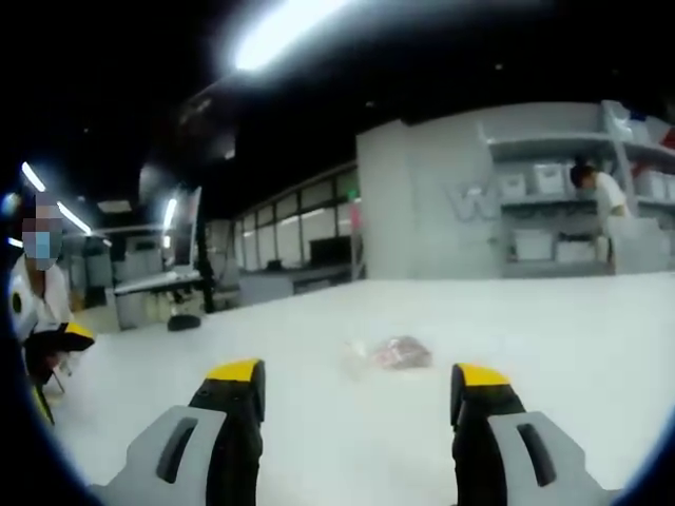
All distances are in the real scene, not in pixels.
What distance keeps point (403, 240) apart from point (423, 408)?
3.178 meters

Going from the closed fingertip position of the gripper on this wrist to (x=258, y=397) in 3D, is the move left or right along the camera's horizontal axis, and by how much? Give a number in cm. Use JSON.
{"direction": "left", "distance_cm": 5.3}

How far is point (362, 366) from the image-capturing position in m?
0.282

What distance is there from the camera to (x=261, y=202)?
516.1cm

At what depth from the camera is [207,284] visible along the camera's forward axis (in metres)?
0.674

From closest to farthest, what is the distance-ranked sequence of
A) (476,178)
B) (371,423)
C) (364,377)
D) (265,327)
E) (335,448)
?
(335,448) → (371,423) → (364,377) → (265,327) → (476,178)

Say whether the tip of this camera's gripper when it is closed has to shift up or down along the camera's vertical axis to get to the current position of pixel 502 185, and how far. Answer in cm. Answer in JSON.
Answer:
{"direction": "up", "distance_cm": 92.7}

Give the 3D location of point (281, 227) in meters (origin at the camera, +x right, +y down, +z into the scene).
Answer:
(-1.633, -0.802, 4.958)

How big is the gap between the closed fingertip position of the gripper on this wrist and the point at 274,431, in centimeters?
13.3

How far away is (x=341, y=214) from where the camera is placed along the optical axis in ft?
13.520

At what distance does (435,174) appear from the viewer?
2884mm

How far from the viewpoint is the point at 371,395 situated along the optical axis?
212 millimetres

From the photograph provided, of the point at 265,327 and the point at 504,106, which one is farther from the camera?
the point at 504,106

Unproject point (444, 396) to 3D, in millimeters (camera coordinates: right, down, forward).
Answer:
(98, 142, 187)

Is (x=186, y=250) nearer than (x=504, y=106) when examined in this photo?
Yes

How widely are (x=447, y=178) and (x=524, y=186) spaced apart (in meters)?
1.160

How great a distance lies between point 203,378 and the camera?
230 mm

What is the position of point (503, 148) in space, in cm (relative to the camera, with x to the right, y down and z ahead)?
(168.4, -125.8, 179.5)

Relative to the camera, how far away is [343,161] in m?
3.914

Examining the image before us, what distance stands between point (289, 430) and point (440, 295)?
0.600m

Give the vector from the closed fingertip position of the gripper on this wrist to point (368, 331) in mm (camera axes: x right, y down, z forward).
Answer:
(23, 82, 293)

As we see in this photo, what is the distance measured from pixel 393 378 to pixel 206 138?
0.757 meters

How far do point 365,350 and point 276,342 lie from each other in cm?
17.4

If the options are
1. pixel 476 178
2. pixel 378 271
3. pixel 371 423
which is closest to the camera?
pixel 371 423

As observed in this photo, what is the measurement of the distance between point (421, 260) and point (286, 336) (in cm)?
290.7

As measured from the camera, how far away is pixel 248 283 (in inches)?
101.82

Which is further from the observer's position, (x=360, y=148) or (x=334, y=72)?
(x=360, y=148)
